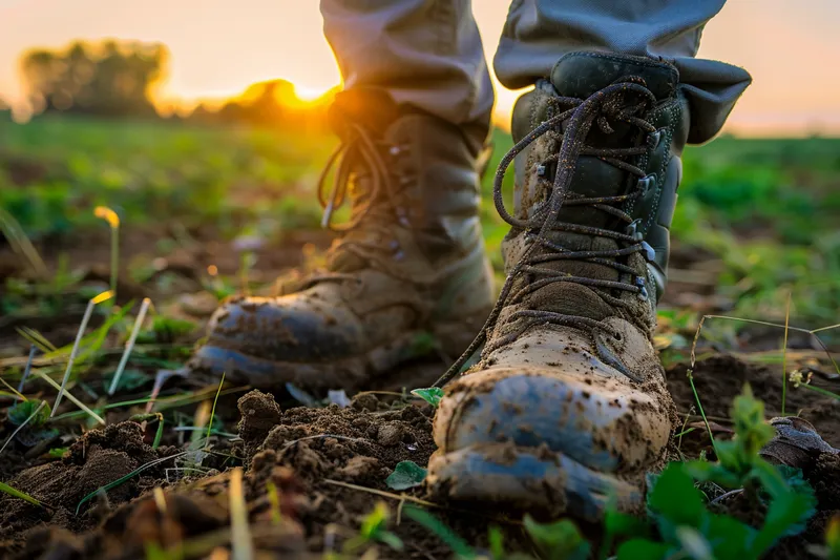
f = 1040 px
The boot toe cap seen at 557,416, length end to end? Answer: Looks like 0.102 m.
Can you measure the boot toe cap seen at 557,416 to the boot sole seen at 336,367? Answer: Approximately 0.255 m.
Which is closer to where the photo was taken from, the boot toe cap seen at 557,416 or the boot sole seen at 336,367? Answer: The boot toe cap is in front.
